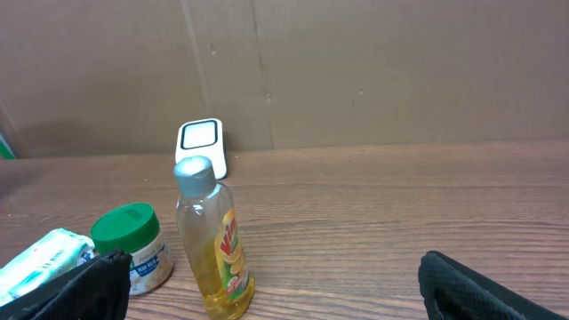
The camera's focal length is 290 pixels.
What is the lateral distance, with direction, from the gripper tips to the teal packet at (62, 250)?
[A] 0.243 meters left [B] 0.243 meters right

[A] 0.243 meters left

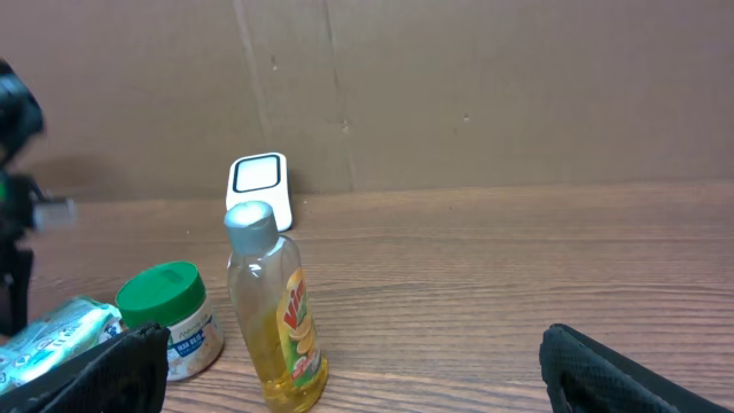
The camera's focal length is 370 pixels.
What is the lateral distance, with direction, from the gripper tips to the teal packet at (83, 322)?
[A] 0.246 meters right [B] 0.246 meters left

[B] 0.246 meters left

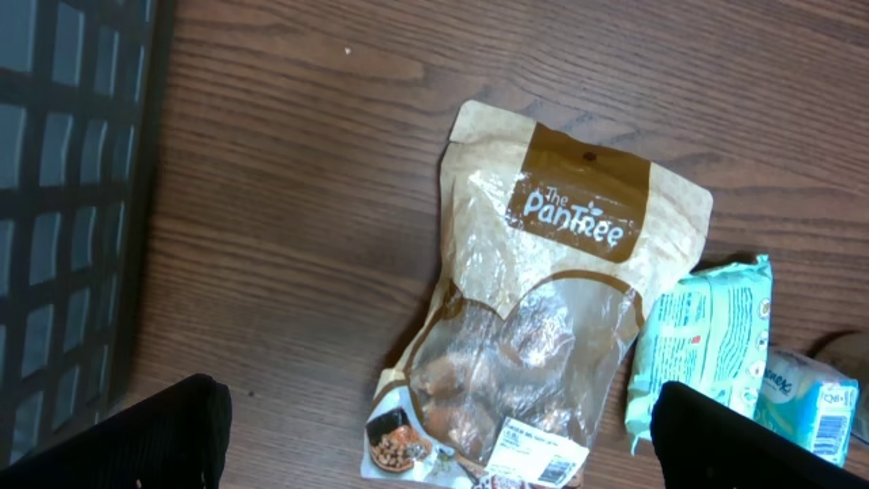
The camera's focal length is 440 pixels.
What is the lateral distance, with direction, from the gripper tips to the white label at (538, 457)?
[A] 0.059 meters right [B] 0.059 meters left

[A] 0.059 meters right

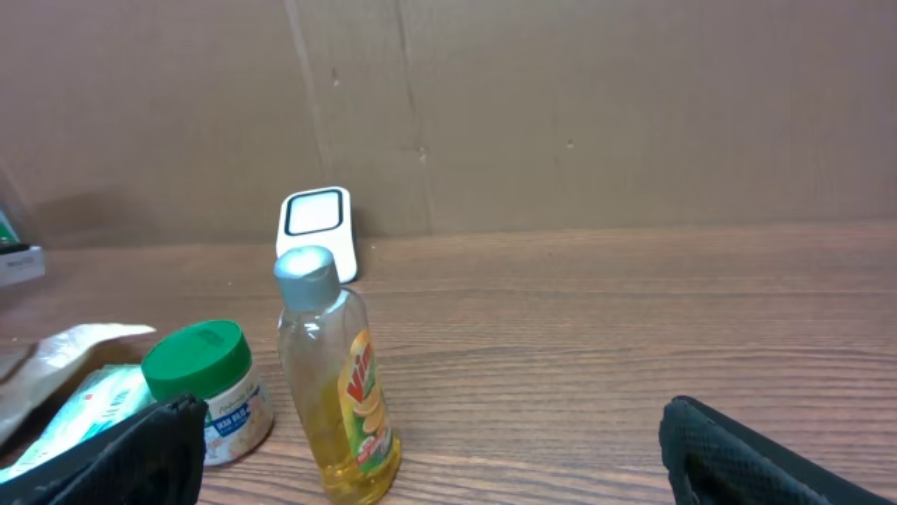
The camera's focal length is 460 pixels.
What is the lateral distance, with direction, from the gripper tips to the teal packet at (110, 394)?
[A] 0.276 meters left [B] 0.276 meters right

[A] 0.276 meters left

